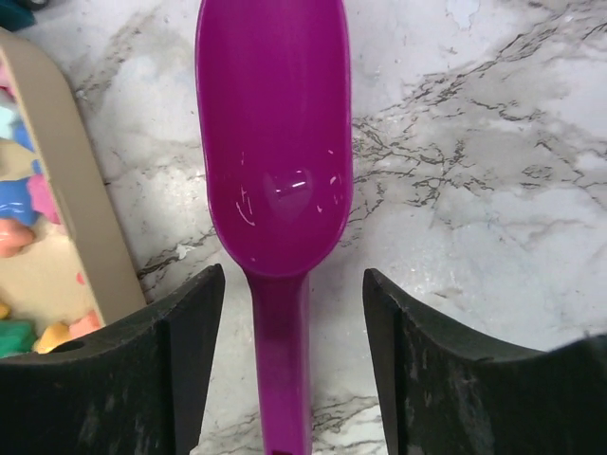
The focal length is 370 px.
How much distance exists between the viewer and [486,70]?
17.4 cm

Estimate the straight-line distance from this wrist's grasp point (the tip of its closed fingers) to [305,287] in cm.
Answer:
1.1

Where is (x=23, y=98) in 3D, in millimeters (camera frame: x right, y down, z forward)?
(-108, -51, 141)

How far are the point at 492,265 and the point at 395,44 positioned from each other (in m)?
0.118

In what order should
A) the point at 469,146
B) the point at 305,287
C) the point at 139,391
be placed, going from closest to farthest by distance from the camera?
the point at 139,391 < the point at 305,287 < the point at 469,146

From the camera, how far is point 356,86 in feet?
0.580

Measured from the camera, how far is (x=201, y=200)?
0.186 metres

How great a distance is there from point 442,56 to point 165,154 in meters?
0.141

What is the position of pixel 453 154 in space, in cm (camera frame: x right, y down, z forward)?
(7.1, -3.6, 17.9)

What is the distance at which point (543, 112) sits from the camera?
0.175 meters

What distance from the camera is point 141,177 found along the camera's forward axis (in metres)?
0.186

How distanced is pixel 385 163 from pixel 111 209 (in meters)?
0.134

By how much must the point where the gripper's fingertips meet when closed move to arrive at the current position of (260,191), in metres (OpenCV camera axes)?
(-0.013, -0.035, 0.002)

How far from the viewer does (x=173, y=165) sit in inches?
7.27

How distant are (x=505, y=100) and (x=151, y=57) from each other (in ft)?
0.561

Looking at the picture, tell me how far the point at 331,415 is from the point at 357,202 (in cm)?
11.5

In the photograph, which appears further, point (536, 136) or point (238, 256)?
point (536, 136)

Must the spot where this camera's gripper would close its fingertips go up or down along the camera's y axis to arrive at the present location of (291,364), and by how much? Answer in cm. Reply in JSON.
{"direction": "down", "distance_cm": 3.9}

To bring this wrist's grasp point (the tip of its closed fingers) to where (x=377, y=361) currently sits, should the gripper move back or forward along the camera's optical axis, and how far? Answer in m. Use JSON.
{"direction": "back", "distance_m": 0.030}

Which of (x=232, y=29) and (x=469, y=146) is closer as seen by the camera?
(x=232, y=29)

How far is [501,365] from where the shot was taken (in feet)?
0.143

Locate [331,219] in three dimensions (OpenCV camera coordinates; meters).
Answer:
(0.010, -0.004, 0.150)

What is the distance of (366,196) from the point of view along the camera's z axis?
0.601ft

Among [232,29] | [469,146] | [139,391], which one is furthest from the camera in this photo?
[469,146]

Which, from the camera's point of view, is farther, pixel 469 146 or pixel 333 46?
pixel 469 146

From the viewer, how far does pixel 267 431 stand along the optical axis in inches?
6.75
